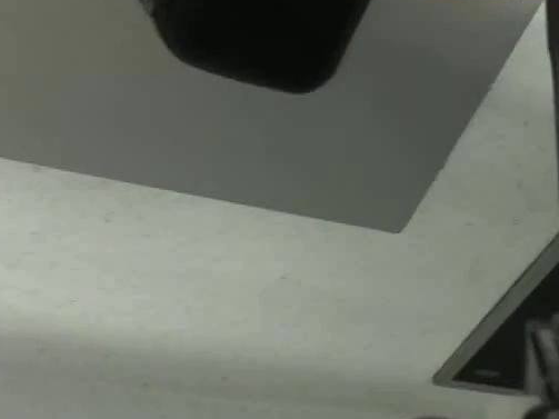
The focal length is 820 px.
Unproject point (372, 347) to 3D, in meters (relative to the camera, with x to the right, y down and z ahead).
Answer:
(0.064, 0.095, 0.558)

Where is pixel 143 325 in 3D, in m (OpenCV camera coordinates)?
(-0.081, 0.071, 0.520)

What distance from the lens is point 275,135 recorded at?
1.315ft

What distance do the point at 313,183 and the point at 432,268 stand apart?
0.404 ft

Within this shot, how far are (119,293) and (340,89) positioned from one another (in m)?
0.20

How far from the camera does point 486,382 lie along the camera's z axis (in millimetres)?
597

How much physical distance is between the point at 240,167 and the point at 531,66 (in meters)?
0.15

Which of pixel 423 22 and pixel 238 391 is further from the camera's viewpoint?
pixel 238 391

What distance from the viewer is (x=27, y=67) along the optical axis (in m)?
0.37

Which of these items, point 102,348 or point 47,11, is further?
point 102,348

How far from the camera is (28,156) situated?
1.318ft

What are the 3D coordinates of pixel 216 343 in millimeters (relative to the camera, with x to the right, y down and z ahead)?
(-40, 88, 541)

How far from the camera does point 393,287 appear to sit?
0.52 meters

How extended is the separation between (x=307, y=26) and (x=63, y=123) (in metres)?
0.13

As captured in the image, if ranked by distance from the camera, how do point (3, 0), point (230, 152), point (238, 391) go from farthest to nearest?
point (238, 391) → point (230, 152) → point (3, 0)

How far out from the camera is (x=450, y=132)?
40.4 centimetres

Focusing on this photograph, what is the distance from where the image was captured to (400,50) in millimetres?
371

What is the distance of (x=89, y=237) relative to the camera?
0.47 metres

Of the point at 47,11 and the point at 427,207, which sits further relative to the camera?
the point at 427,207

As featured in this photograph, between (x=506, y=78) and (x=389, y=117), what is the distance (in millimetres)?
65

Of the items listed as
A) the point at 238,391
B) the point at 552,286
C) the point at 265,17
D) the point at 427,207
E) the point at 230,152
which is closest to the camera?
the point at 265,17

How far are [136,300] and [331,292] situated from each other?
116mm

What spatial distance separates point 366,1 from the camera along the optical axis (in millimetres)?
320
